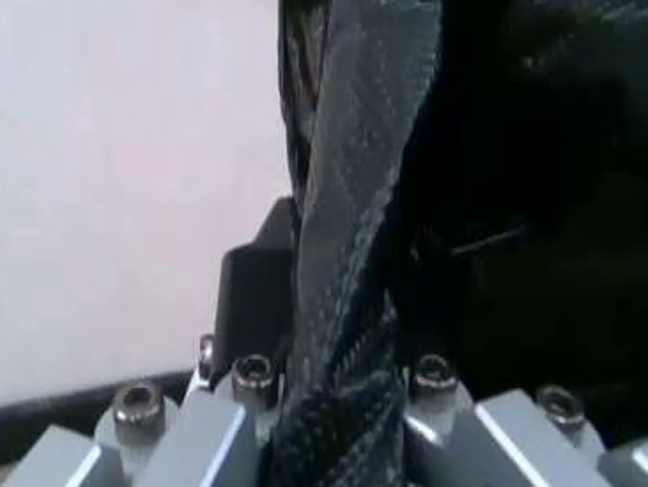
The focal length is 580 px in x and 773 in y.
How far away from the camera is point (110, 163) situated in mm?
463

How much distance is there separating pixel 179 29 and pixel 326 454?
0.40 metres

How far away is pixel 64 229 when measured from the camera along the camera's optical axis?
0.47 metres

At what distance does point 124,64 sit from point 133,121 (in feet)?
0.12

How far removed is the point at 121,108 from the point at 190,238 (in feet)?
0.35

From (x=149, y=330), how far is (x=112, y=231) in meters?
0.09

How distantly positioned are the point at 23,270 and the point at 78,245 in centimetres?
5.1

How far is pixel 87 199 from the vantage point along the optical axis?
46.8 cm

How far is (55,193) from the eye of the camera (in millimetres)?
459

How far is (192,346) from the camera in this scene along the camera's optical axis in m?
0.55

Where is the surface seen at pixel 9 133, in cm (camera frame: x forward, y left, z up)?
(43.0, 25.0, 6.5)

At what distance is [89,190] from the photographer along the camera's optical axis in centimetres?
46.6

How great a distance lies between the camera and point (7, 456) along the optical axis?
1.714 feet

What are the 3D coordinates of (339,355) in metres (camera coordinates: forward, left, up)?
(0.095, -0.002, -0.014)

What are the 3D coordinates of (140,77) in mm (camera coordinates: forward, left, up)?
(444, 147, 99)

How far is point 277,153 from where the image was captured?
0.50 metres

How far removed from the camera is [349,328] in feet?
0.32
